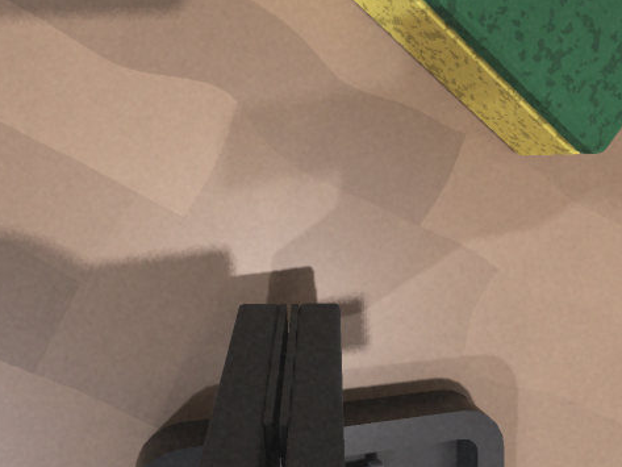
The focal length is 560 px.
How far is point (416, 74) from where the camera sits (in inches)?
5.67

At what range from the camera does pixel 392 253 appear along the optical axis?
0.488 ft

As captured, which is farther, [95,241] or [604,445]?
[604,445]

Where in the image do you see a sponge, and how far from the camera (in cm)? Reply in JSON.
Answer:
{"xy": [533, 4], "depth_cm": 11.5}

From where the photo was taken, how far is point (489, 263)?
155 millimetres

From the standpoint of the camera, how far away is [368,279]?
5.83 inches

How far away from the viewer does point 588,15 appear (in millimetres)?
118

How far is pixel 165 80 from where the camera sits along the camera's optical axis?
0.13 metres

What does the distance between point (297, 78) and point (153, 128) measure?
0.04 meters

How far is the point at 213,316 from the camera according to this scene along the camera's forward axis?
5.54 inches

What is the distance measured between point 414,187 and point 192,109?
0.06 m

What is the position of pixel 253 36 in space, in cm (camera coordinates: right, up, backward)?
(-1.4, 4.7, -13.5)

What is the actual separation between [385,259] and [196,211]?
0.05 metres

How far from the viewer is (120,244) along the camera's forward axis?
0.13 m

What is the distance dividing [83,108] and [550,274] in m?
0.13

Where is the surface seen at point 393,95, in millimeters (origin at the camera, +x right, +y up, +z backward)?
(21, 36, -144)
